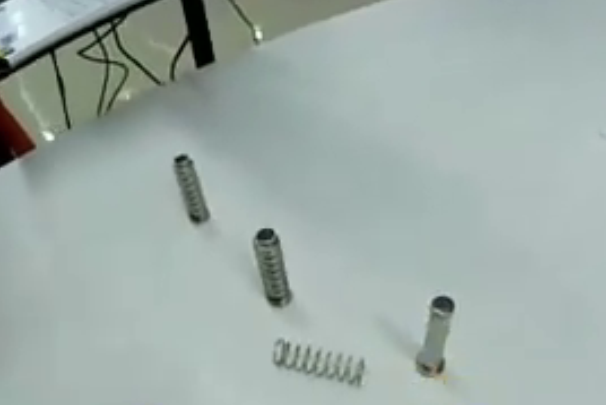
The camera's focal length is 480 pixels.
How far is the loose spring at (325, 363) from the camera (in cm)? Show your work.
Real size ≈ 5.7 cm
Edge pixels: (271, 350), (365, 374)
Size in pixels = √((365 - 271)² + (374 - 350)²) = 97 px
Distance from the camera = focal length · real size / size in pixels = 480 · 5.7 / 97 = 28.2 cm
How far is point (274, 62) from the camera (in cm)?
60.3
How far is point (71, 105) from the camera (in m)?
2.528
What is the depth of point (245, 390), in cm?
26.0
